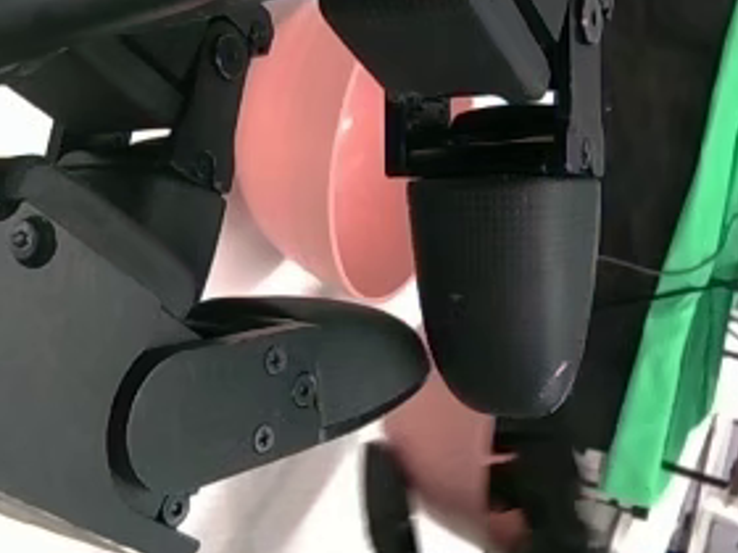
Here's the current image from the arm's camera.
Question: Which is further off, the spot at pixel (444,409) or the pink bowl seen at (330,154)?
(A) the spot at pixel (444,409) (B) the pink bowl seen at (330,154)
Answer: A

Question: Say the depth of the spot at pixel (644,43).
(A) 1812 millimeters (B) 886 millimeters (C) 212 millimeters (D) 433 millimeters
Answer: B

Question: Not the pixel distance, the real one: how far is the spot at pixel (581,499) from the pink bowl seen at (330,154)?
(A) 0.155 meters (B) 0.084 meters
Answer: A

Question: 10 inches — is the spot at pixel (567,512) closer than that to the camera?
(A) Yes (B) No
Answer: B

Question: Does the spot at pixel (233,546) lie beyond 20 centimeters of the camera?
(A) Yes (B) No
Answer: A

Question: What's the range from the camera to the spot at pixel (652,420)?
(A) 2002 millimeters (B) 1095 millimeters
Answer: B

